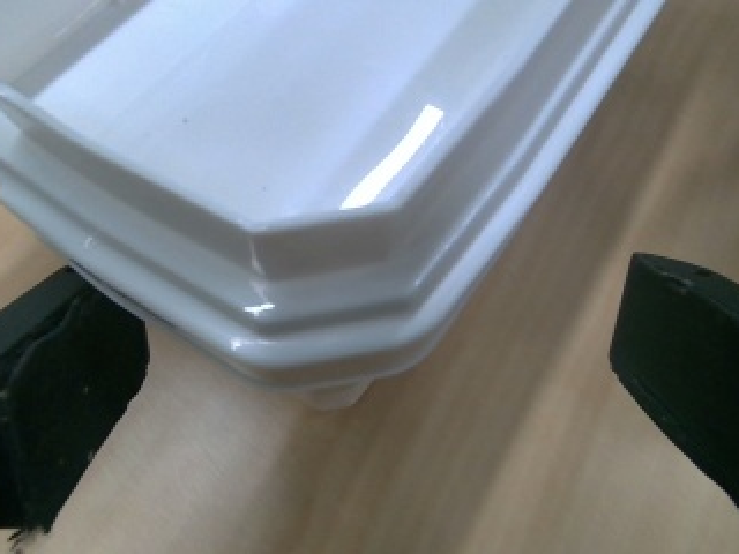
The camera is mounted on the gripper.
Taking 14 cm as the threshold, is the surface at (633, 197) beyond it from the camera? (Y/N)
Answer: Y
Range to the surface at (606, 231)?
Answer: 21.0 cm
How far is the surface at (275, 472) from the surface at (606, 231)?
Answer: 16.0 cm
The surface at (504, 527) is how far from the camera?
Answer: 16.6 cm
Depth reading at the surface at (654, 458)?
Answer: 17.7 cm
